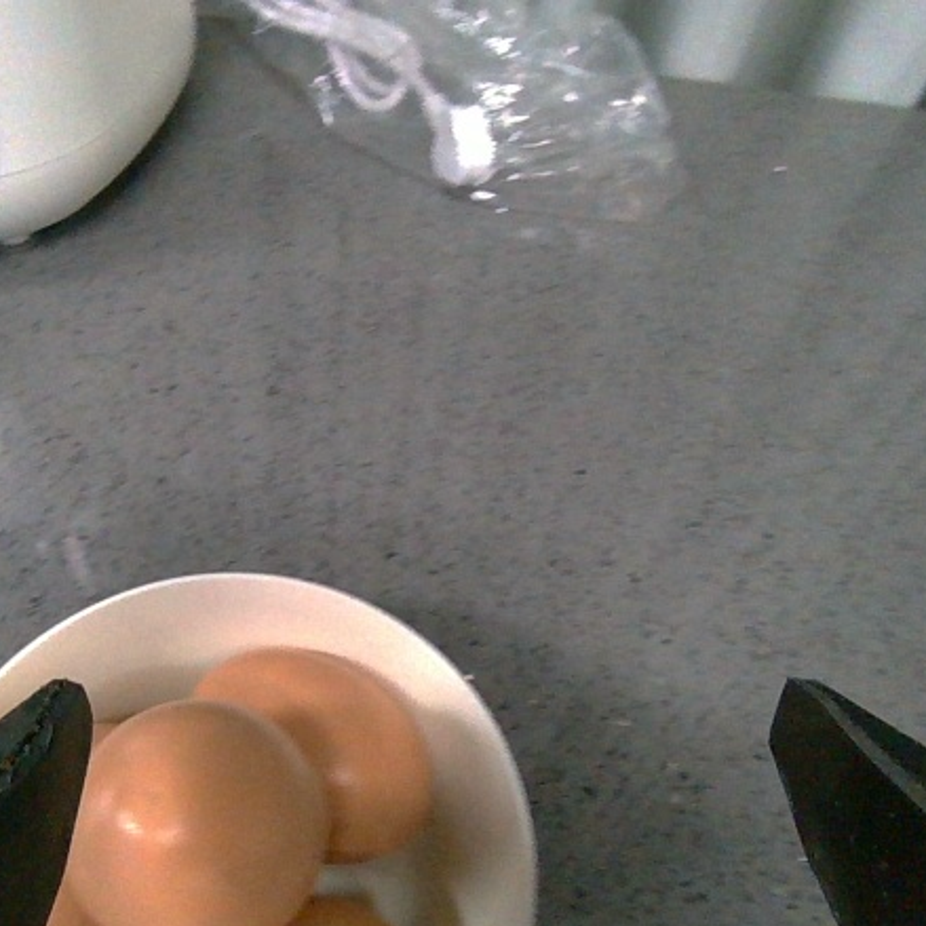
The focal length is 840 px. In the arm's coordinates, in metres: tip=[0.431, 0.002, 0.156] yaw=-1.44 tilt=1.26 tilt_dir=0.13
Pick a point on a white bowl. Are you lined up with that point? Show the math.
White bowl: at (458, 891)
Where the gripper would land if lowered straight down: (382, 911)
Gap right in the image ≈ 0.016 m
Gap up in the image ≈ 0.005 m
Image right, in the arm's axes = (cos(yaw), sin(yaw)) = (cos(-1.44), sin(-1.44)) = (0.130, -0.991)
Image up, in the arm's axes = (-sin(yaw), cos(yaw)) = (0.991, 0.130)
Move = gap right · image right + gap up · image up = 0.016 · (0.130, -0.991) + 0.005 · (0.991, 0.130) = (0.007, -0.015) m
New position = tip + move = (0.431, 0.002) + (0.007, -0.015) = (0.438, -0.013) m
Distance to move = √(0.007² + (-0.015)²) = 0.017 m
Lined up (within 0.02 m)? 0.017 < 0.02, so yes
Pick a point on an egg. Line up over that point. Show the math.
Egg: at (340, 711)
Where the gripper would land if lowered straight down: (382, 911)
Gap right in the image ≈ -0.008 m
Gap up in the image ≈ 0.035 m
Image right, in the arm's axes = (cos(yaw), sin(yaw)) = (cos(-1.44), sin(-1.44)) = (0.130, -0.991)
Image up, in the arm's axes = (-sin(yaw), cos(yaw)) = (0.991, 0.130)
Move = gap right · image right + gap up · image up = -0.008 · (0.130, -0.991) + 0.035 · (0.991, 0.130) = (0.034, 0.012) m
New position = tip + move = (0.431, 0.002) + (0.034, 0.012) = (0.465, 0.014) m
Distance to move = √(0.034² + 0.012²) = 0.036 m
Lined up already (within 0.02 m)? 0.036 ≥ 0.02, so no
